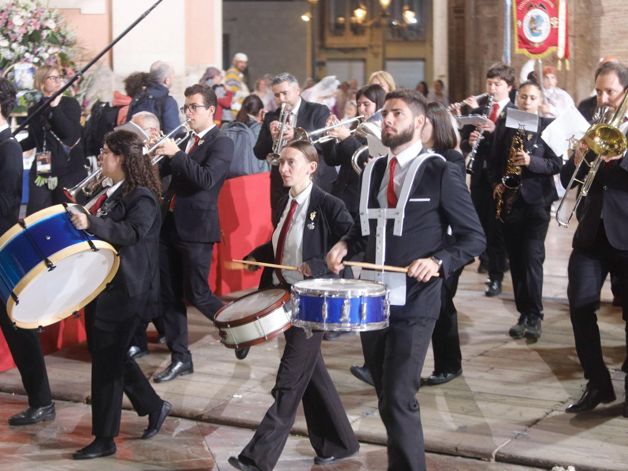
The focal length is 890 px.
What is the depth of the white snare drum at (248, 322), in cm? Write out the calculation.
Opposite edges: (214, 324), (290, 299)
Physical size ≈ 35.6 cm
Apparent size = √((290 - 214)² + (324 - 299)²) = 80 px
Depth = focal length · physical size / apparent size = 890 · 35.6 / 80 = 396.1 cm
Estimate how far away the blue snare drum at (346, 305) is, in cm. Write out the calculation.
Opposite edges: (291, 306), (389, 304)
Physical size ≈ 37.8 cm
Apparent size = √((389 - 291)² + (306 - 304)²) = 98 px
Depth = focal length · physical size / apparent size = 890 · 37.8 / 98 = 343.3 cm
